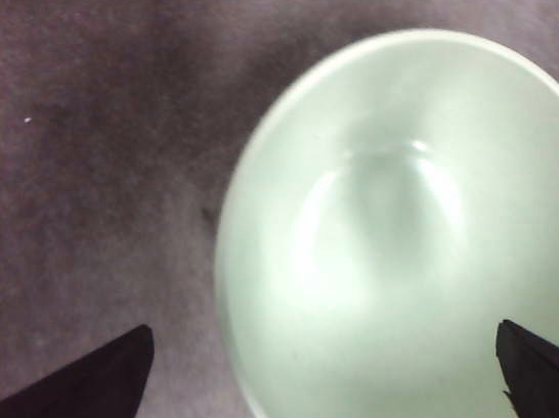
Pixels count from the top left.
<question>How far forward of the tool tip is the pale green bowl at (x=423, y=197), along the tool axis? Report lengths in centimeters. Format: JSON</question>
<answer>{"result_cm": 8.0}</answer>
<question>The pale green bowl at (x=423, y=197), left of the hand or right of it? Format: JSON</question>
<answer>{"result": "right"}</answer>
